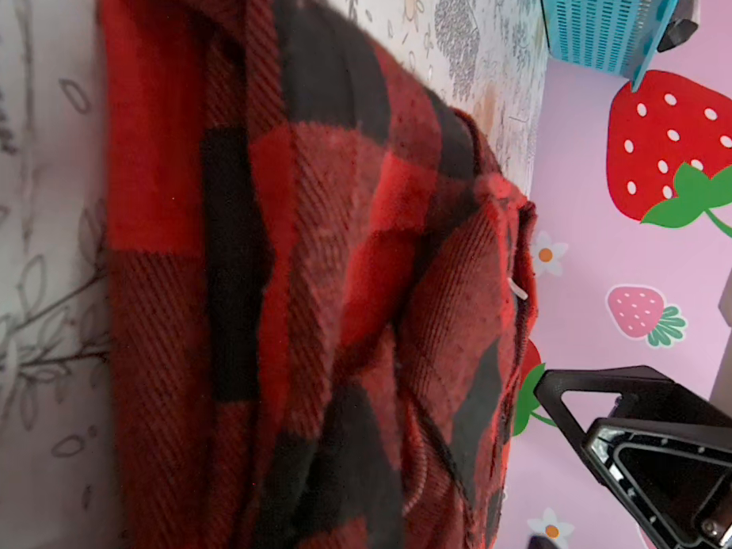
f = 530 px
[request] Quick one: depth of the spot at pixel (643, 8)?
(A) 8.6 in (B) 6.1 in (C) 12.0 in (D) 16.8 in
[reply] D
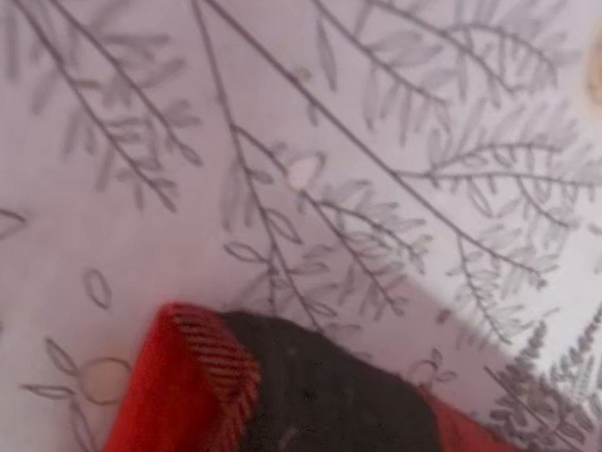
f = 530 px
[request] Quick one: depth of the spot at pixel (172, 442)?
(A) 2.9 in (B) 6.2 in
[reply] A
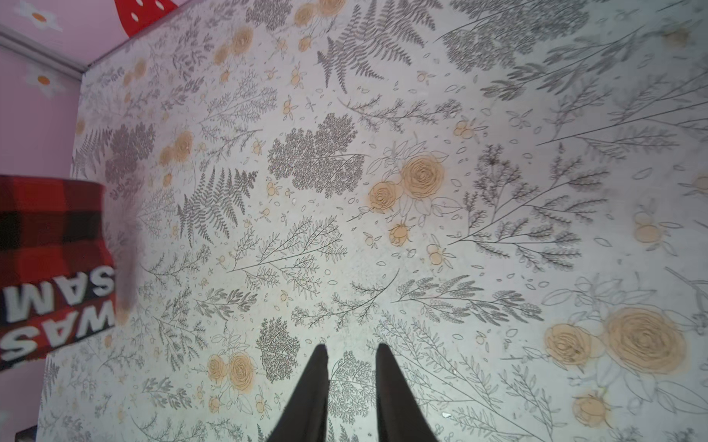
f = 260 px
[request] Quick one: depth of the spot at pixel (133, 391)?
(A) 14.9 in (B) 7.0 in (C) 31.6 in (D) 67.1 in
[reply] A
